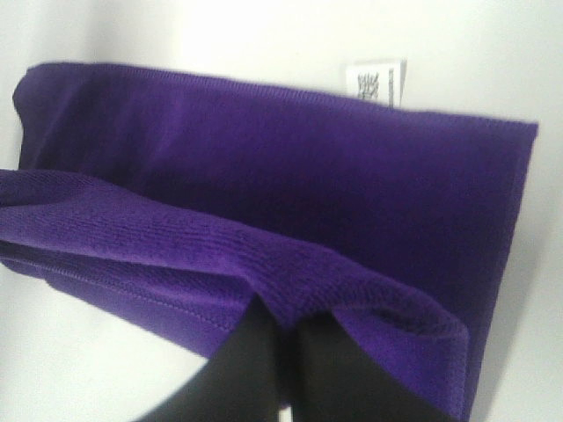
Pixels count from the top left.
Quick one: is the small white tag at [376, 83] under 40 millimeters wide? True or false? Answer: True
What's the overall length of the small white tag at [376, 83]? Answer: 27 millimeters
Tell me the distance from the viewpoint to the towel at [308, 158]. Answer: 219 millimeters
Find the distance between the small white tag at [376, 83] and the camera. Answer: 204 millimeters
